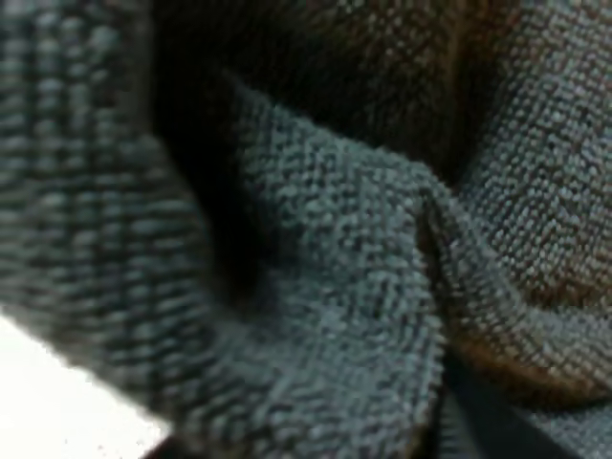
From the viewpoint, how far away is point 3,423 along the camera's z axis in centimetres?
18.3

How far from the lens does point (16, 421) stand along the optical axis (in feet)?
0.602

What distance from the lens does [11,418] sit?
183 mm
